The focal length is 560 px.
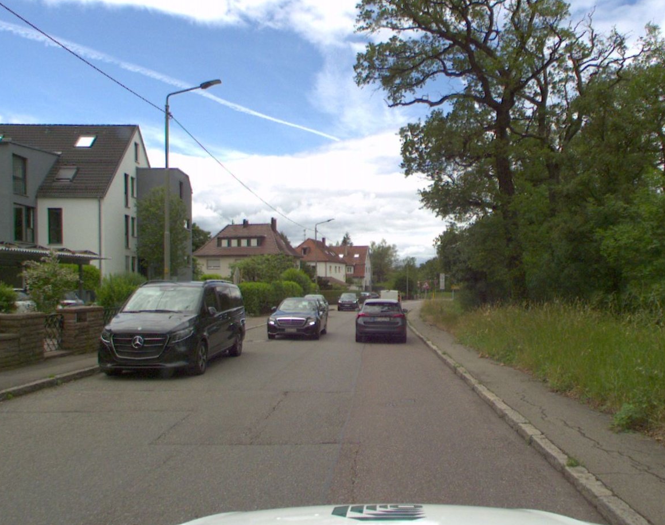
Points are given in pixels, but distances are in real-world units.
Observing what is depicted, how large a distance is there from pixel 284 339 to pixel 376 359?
6.45m

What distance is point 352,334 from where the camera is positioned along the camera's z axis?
71.9 feet

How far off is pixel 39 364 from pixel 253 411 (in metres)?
6.26

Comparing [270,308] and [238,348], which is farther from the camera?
[270,308]

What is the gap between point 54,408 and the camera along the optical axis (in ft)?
26.0

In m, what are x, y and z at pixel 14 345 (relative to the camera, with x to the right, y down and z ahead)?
(-6.14, 1.63, 11.23)

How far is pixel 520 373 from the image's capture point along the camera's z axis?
1027 cm

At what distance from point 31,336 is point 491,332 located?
410 inches

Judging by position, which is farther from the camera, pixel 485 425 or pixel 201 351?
pixel 201 351

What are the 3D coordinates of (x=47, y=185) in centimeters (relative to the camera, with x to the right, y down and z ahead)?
(-1808, -476, 3749)

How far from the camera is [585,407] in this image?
22.7ft

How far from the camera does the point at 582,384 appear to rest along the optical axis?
790cm

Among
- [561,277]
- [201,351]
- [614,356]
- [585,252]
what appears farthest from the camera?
[561,277]

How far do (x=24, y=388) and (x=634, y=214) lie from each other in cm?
1599

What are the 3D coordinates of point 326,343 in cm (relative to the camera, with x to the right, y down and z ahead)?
(-11, 257, 1771)

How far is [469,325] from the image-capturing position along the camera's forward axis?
1799cm

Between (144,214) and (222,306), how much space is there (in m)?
28.9

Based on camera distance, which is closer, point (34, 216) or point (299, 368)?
point (299, 368)

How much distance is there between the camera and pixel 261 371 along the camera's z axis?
1145 cm

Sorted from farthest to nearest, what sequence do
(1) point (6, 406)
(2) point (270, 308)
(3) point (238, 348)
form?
(2) point (270, 308), (3) point (238, 348), (1) point (6, 406)

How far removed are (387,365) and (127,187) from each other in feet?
112

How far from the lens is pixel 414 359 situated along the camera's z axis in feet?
44.6

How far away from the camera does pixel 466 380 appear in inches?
387
